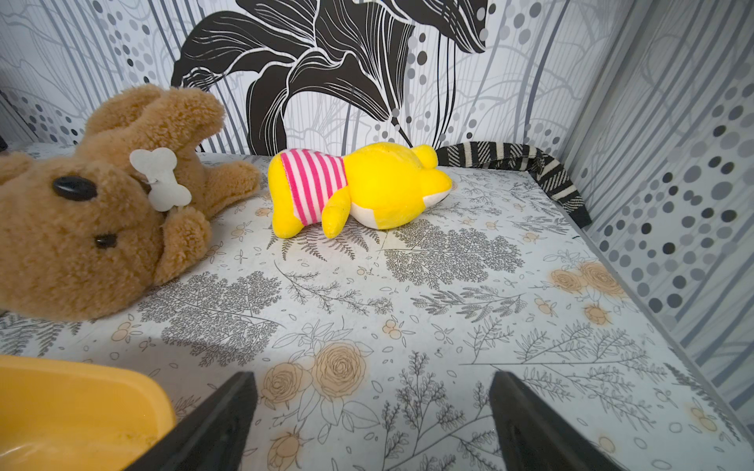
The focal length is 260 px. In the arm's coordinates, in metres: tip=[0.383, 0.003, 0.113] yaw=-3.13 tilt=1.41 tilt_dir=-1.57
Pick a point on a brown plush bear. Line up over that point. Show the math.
Brown plush bear: pixel (82, 228)
Where the gripper would land: below the picture
Error right in the picture ≈ -0.201 m
Error up in the picture ≈ 0.100 m
Picture right, in the arm's axes = (cos(yaw), sin(yaw)) = (cos(-3.13), sin(-3.13)) = (-1.000, -0.012)
Picture up, in the arm's axes = (-sin(yaw), cos(yaw)) = (0.012, -1.000)
Move = error right * picture right + error up * picture up = -0.201 * (-1.000, -0.012) + 0.100 * (0.012, -1.000) = (0.202, -0.098) m
Goal = tip + move = (0.383, 0.003) + (0.202, -0.098) = (0.585, -0.095) m
Length of the move = sqrt(0.202^2 + (-0.098)^2) = 0.225 m
Lined up before the move (within 0.02 m)? 0.225 >= 0.02, so no
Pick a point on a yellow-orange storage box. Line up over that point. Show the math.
Yellow-orange storage box: pixel (82, 402)
Where the gripper would land: below the picture
Error right in the picture ≈ -0.153 m
Error up in the picture ≈ 0.016 m
Picture right, in the arm's axes = (cos(yaw), sin(yaw)) = (cos(-3.13), sin(-3.13)) = (-1.000, -0.012)
Picture up, in the arm's axes = (-sin(yaw), cos(yaw)) = (0.012, -1.000)
Move = error right * picture right + error up * picture up = -0.153 * (-1.000, -0.012) + 0.016 * (0.012, -1.000) = (0.153, -0.014) m
Goal = tip + move = (0.383, 0.003) + (0.153, -0.014) = (0.536, -0.011) m
Length of the move = sqrt(0.153^2 + (-0.014)^2) = 0.154 m
Lined up before the move (within 0.02 m)? 0.154 >= 0.02, so no
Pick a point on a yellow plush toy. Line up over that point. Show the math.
Yellow plush toy: pixel (366, 187)
Where the gripper would land: below the picture
Error right in the picture ≈ -0.008 m
Error up in the picture ≈ 0.202 m
Picture right, in the arm's axes = (cos(yaw), sin(yaw)) = (cos(-3.13), sin(-3.13)) = (-1.000, -0.012)
Picture up, in the arm's axes = (-sin(yaw), cos(yaw)) = (0.012, -1.000)
Move = error right * picture right + error up * picture up = -0.008 * (-1.000, -0.012) + 0.202 * (0.012, -1.000) = (0.010, -0.202) m
Goal = tip + move = (0.383, 0.003) + (0.010, -0.202) = (0.393, -0.199) m
Length of the move = sqrt(0.010^2 + (-0.202)^2) = 0.202 m
Lined up before the move (within 0.02 m)? 0.202 >= 0.02, so no
